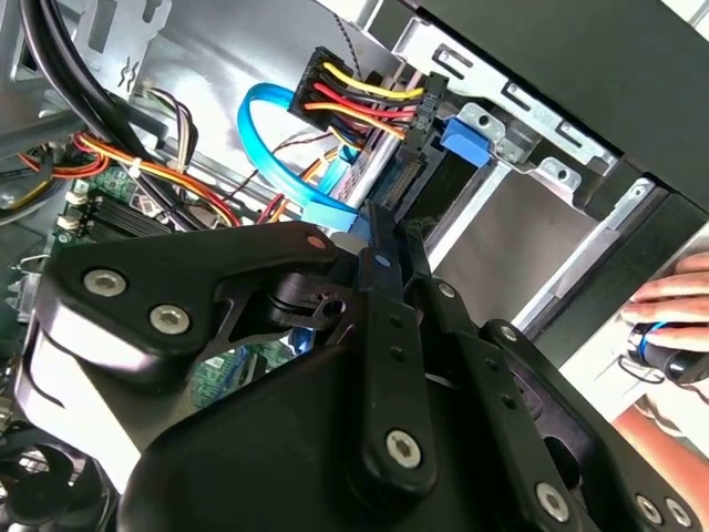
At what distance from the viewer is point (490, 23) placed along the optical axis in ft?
0.394

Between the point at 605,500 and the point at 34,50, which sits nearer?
the point at 605,500

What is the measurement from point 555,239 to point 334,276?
119 mm

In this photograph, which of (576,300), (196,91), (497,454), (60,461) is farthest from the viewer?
(60,461)

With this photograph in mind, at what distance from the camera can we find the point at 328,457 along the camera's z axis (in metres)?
0.065

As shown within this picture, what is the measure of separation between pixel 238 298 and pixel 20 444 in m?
0.344

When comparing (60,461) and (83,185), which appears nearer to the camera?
(83,185)

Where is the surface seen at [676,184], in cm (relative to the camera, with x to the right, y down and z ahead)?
(10.6, -2.6, 14.2)

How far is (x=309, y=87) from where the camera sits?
0.145 metres

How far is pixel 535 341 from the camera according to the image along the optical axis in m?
0.170

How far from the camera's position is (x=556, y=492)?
6.5 cm

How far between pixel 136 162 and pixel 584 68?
18.8 centimetres

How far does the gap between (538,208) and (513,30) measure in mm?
121

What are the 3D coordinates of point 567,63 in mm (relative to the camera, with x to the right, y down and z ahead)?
(62, -58, 125)

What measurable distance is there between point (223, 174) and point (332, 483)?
286mm

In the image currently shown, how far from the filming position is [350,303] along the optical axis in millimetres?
103

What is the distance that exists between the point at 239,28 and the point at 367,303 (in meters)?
0.248

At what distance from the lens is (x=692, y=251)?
0.349 metres

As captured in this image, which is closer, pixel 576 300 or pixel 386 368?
pixel 386 368

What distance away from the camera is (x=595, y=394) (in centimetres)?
41.8

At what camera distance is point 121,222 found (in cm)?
30.7

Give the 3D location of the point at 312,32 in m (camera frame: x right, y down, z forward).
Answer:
(-0.025, -0.145, 0.274)

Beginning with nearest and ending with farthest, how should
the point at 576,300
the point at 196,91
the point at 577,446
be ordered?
the point at 577,446 < the point at 576,300 < the point at 196,91
